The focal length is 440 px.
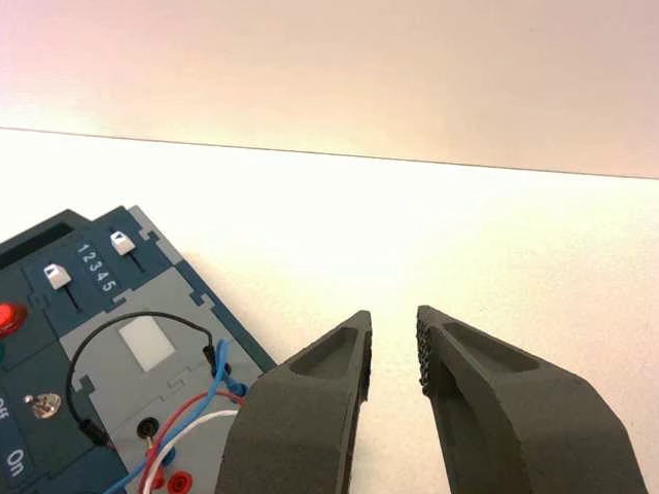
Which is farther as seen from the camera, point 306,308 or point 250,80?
point 250,80

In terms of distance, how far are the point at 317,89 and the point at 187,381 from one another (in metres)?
0.37

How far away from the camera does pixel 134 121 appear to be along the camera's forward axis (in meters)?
0.65

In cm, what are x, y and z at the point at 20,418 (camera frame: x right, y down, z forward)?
(-20.9, 11.7, 31.3)

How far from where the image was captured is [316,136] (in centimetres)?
58.0

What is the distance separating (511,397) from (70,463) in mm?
308

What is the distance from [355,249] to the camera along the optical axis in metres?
0.48

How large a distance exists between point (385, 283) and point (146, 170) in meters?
0.38

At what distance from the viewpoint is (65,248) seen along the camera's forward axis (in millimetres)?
415

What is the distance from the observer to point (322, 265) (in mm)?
475

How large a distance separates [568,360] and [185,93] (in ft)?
1.79

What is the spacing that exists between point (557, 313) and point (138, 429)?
36.0 cm

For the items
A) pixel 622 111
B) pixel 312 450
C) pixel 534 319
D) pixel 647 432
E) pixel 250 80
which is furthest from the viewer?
pixel 250 80

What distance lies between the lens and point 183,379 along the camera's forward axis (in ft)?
1.03

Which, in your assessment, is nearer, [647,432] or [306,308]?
[647,432]

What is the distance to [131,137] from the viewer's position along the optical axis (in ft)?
2.22

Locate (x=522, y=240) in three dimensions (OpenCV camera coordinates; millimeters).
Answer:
(210, -7, 458)

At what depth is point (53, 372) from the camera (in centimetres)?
33.3

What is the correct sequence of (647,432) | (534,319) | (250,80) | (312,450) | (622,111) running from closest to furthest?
(312,450) < (647,432) < (534,319) < (622,111) < (250,80)

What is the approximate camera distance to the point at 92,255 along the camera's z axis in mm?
404

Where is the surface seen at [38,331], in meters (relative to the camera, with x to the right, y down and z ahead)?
(-0.225, 0.066, 0.358)

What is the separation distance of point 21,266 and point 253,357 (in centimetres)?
24.4

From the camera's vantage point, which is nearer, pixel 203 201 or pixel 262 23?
pixel 262 23
